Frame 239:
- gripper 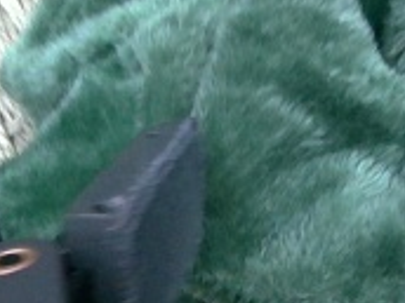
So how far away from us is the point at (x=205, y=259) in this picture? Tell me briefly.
11.2 cm from the camera.
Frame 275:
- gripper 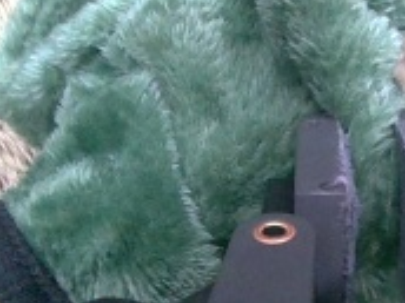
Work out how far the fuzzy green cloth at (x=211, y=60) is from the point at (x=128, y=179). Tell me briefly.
That's roughly 3.1 cm.
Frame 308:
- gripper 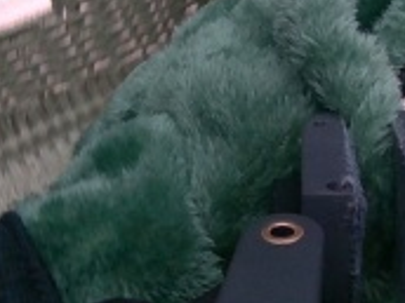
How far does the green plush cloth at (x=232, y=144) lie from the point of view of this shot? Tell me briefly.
Close to 11.2 cm.
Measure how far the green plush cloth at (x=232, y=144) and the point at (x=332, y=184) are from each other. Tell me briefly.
Roughly 3.6 cm.
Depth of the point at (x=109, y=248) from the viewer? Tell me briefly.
Depth: 10.2 cm.
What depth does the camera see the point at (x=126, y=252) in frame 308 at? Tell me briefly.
Estimated at 10.2 cm.
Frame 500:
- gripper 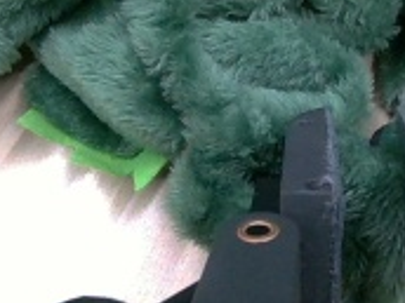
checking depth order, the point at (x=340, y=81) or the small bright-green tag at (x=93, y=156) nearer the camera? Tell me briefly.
The point at (x=340, y=81), it seems.
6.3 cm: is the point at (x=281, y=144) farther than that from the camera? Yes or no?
yes
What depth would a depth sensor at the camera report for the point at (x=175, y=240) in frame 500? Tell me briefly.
The point at (x=175, y=240) in frame 500 sits about 14.3 cm away.
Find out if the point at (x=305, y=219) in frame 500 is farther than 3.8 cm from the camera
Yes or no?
yes
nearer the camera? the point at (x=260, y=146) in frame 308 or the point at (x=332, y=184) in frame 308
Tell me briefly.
I'd say the point at (x=332, y=184) in frame 308.
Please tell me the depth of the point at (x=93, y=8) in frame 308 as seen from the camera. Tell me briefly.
I'd say 32.9 cm.
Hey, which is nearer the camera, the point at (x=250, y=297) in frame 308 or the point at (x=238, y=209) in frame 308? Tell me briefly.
The point at (x=250, y=297) in frame 308 is closer to the camera.
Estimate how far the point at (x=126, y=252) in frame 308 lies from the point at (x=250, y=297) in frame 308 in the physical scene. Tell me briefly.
Just about 4.6 cm.
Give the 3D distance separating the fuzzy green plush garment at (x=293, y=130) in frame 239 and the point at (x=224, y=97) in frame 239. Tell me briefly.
Estimated: 1.6 cm.
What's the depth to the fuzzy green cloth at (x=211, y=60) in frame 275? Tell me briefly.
I'd estimate 11.5 cm.
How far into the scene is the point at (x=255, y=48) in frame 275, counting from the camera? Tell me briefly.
The depth is 11.4 cm.
